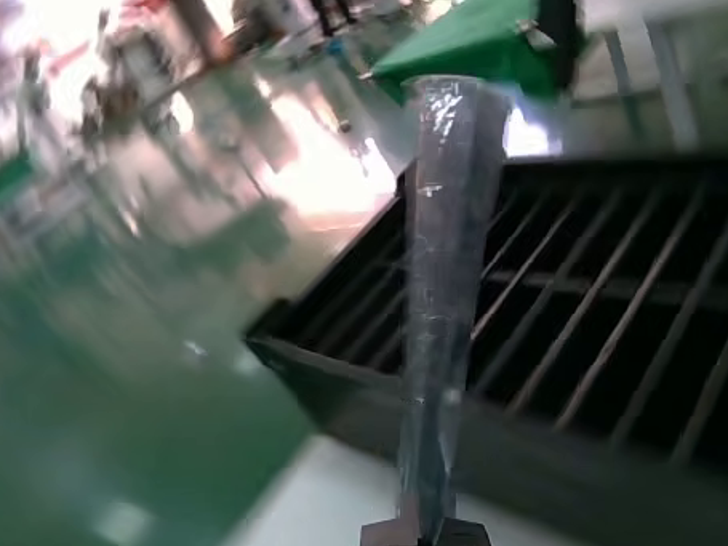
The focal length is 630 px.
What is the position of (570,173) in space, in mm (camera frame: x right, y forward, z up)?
(208, 625, 100)

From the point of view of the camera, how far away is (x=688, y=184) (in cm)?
52.9

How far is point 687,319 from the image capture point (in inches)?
16.69

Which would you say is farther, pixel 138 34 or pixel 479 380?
pixel 138 34

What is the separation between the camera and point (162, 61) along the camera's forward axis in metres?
4.326

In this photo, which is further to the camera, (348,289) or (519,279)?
(348,289)

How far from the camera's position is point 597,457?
0.355m

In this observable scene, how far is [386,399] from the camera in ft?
1.632

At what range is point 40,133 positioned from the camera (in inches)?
230.93

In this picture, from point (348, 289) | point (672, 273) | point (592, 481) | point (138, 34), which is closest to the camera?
point (592, 481)

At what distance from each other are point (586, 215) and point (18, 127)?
20.524 feet

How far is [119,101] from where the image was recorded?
4.345m

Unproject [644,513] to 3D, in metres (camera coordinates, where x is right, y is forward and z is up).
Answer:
(0.172, 0.373, -0.148)

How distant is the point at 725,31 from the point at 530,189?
6.950ft

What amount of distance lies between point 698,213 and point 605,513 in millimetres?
256

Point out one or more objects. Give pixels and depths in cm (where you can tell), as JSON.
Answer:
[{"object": "bag", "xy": [448, 256]}, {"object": "container", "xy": [368, 401], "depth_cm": 52.7}]

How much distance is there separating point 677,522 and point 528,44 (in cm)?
146.0

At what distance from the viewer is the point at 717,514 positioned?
32.4 centimetres
